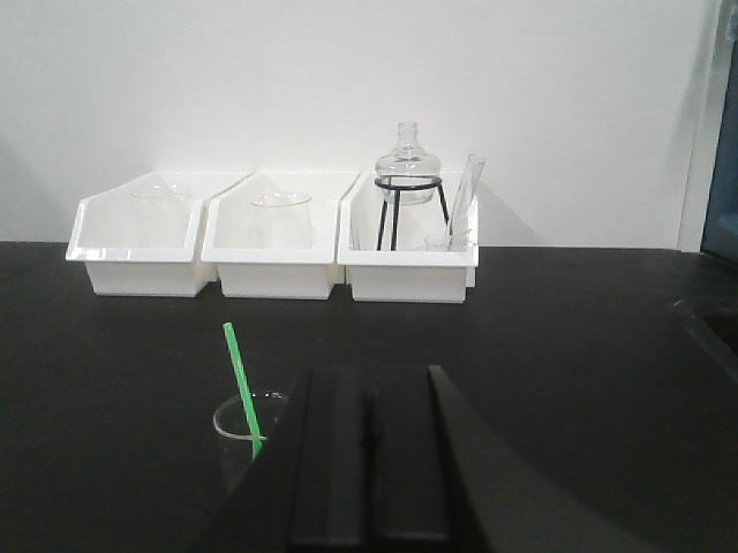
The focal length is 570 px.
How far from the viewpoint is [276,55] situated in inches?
30.94

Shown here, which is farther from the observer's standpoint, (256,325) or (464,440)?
(256,325)

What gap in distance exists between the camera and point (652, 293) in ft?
2.16

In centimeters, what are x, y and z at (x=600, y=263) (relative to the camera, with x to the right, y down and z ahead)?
(30.4, 0.7, 75.2)

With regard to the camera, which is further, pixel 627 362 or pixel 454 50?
pixel 454 50

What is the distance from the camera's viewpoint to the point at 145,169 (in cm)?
86.4

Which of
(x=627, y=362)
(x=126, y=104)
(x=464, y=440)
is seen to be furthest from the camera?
(x=126, y=104)

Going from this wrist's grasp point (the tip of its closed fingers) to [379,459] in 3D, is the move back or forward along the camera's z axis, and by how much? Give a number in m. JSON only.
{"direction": "back", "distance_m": 0.037}

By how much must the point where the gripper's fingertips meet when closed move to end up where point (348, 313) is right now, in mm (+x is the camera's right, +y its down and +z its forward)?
(-22, 32, 503)

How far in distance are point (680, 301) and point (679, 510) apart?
0.34 metres

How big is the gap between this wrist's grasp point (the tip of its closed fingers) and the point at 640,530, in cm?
29.7

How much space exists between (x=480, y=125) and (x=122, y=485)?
61.0cm

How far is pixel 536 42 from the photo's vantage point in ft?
2.43

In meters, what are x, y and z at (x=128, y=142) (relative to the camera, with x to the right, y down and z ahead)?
(-0.357, -0.172, 0.852)

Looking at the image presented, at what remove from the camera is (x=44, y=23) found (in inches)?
31.91

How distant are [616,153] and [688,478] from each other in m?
0.51

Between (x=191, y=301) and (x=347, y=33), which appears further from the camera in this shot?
(x=347, y=33)

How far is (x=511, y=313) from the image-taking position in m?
0.62

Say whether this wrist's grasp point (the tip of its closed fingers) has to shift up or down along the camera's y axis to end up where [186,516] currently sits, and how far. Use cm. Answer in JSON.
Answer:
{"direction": "down", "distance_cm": 13.0}

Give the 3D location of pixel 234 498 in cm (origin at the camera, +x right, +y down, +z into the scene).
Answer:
(-1.8, 3.2, 7.5)

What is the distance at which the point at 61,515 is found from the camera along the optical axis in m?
0.36

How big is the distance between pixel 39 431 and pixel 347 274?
33.6 cm

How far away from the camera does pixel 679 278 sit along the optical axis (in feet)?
2.29

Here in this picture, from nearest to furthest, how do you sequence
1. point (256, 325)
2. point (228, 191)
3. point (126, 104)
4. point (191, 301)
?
point (256, 325)
point (191, 301)
point (228, 191)
point (126, 104)

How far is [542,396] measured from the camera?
0.47 metres

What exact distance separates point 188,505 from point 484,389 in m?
0.24

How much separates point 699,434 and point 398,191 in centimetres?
36.9
